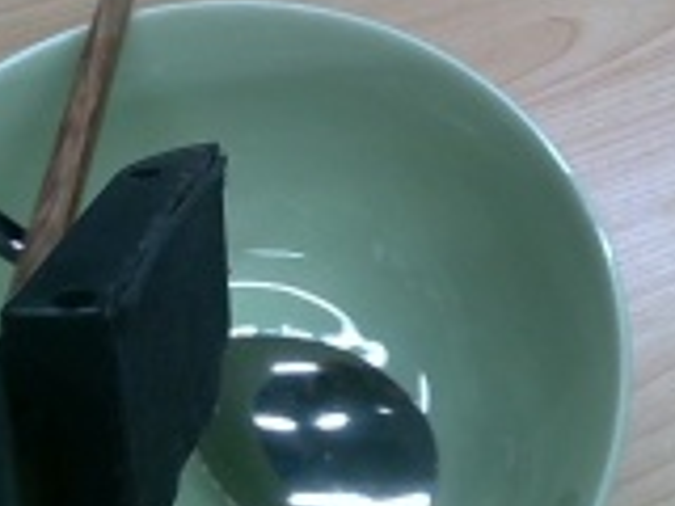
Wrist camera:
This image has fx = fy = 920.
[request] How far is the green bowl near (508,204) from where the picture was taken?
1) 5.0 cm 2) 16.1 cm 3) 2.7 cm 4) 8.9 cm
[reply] 2
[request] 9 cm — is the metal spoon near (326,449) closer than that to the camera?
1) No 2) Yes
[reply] 1
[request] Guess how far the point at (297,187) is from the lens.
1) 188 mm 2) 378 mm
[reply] 1
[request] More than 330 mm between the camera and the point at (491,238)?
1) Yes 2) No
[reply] 2
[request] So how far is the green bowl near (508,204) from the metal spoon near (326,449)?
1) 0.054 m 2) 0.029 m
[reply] 1
